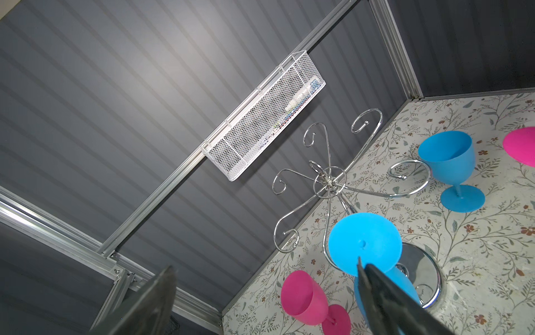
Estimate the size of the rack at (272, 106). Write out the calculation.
Actual span ≈ 38.3 cm
Edge pixels: (215, 164), (313, 64)
Apparent span = √((313 - 215)² + (164 - 64)²) = 140 px
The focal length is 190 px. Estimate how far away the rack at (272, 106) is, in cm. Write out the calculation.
Distance from the camera = focal length × actual span / apparent span = 190 × 38.3 / 140 = 52.0 cm
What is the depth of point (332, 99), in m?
0.716
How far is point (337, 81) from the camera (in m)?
0.708
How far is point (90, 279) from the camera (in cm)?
50.8
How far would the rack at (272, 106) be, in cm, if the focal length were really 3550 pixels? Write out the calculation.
Distance from the camera = focal length × actual span / apparent span = 3550 × 38.3 / 140 = 971.2 cm
